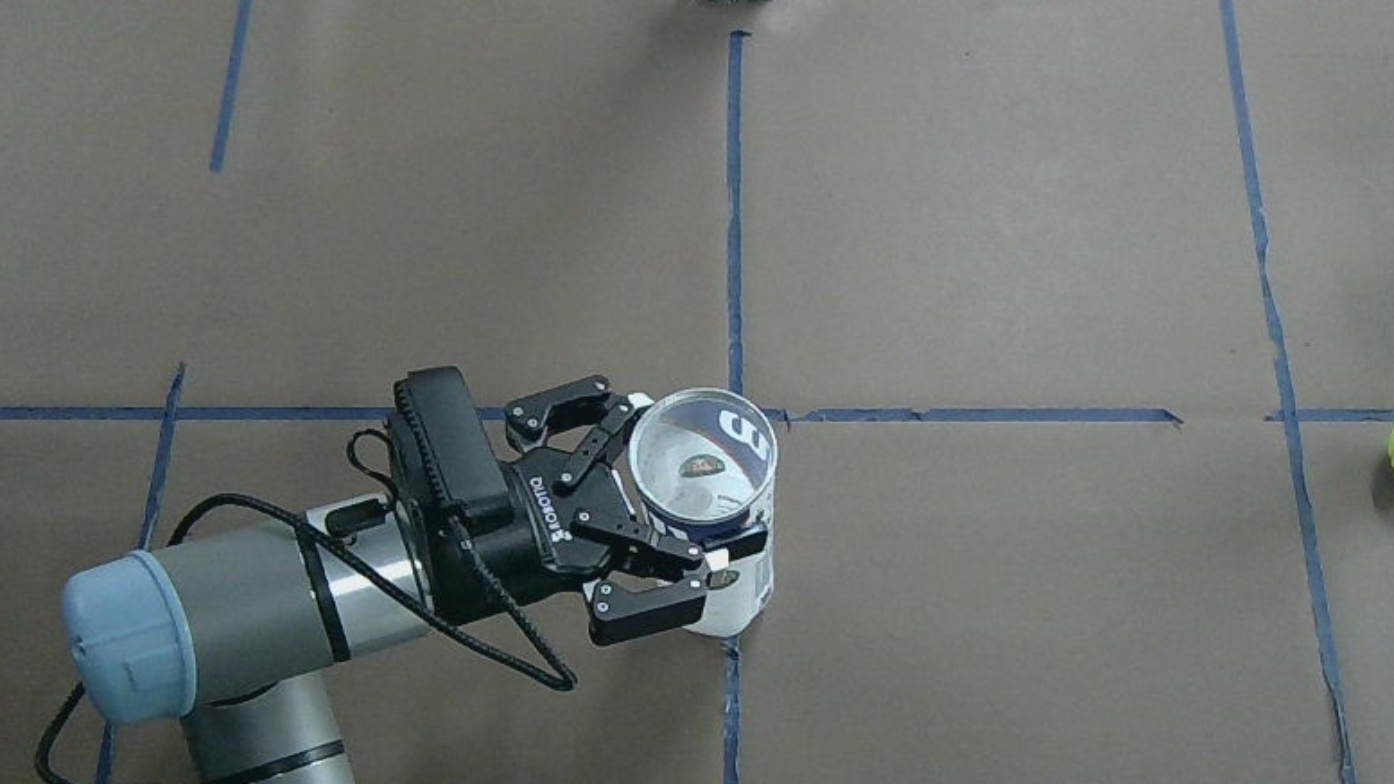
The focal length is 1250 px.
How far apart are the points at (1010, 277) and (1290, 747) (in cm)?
39.0
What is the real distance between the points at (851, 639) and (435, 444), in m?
0.373
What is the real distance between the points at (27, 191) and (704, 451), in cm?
61.4
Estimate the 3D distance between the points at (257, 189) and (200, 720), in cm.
49.2
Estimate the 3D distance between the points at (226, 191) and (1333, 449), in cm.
84.5
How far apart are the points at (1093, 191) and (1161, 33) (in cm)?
16.9
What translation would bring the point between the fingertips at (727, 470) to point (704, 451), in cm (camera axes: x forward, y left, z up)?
6.0, 1.5, 1.6
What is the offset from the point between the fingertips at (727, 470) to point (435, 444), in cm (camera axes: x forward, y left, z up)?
-13.6, 12.3, 0.2
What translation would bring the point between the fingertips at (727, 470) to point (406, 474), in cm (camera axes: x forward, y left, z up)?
-13.1, 13.7, -1.1
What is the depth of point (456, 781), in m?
0.805
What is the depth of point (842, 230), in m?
0.954
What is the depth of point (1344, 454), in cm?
89.1
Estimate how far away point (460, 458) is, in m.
0.544
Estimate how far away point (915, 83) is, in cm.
100.4
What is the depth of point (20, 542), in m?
0.857
